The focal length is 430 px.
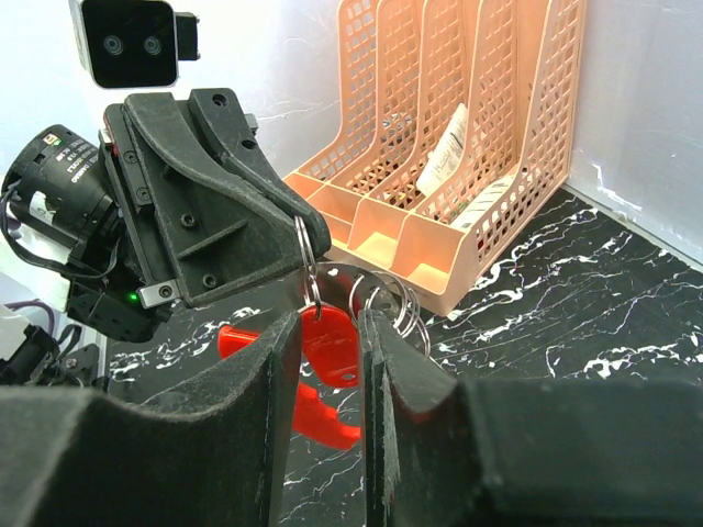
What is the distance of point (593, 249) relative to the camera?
1.751 ft

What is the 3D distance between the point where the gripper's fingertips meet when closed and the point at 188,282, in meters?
0.08

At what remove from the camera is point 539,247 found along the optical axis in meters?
0.56

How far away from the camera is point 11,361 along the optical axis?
0.48 m

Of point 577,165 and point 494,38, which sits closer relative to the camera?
point 494,38

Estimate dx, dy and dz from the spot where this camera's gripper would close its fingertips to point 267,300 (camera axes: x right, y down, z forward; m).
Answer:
(-0.115, 0.031, 0.477)

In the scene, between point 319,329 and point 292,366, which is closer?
point 292,366

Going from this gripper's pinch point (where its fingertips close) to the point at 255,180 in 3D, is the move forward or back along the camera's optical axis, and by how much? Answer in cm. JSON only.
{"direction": "forward", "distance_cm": 2.7}

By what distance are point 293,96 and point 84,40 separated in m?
0.58

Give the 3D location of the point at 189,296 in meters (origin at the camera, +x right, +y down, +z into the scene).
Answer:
(-0.072, 0.013, 0.192)

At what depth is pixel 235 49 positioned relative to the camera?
2.221ft

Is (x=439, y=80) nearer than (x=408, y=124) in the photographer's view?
Yes

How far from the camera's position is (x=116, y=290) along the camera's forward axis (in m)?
0.29

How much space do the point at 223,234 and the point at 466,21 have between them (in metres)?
0.56

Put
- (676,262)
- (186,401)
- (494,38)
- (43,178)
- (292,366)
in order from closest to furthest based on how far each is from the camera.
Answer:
(186,401) → (292,366) → (43,178) → (676,262) → (494,38)

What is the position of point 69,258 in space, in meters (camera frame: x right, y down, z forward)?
(-0.180, -0.006, 0.273)

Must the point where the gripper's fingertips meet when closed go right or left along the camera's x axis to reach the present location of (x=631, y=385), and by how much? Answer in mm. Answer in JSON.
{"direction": "right", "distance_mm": 30}

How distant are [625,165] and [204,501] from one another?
0.63 metres

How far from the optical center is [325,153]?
28.11 inches

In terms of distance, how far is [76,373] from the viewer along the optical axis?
61.4 cm

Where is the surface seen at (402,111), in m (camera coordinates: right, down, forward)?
(0.081, -0.251, 0.693)

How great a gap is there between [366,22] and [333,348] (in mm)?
629

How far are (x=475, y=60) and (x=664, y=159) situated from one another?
0.25 meters

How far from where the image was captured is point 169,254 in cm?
19.3

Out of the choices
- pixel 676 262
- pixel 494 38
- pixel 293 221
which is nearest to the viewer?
pixel 293 221

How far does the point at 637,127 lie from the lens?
1.674 ft

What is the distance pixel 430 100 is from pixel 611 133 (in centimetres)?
24.0
